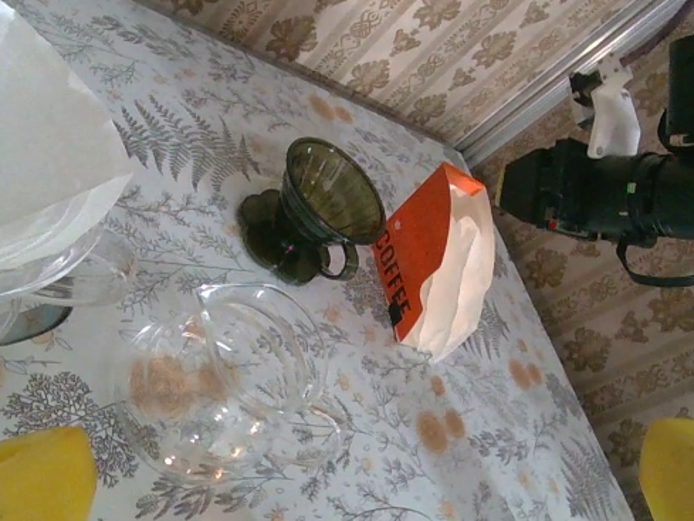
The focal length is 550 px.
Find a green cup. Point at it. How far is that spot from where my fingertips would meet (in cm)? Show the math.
Where the fingertips would meet: at (366, 448), depth ≈ 9.4 cm
Green cup: at (291, 246), depth ≈ 46.6 cm
Forward = object depth − fingertip depth = 46.6 − 9.4 = 37.2 cm
Right of the fingertips ≈ -5.5 cm
Down from the fingertips ≈ -3.5 cm
Total distance = √(forward² + right² + down²) = √(37.2² + (-5.5)² + (-3.5)²) = 37.8 cm
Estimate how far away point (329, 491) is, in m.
0.39
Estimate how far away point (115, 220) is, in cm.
38.9
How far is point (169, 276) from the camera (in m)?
0.40
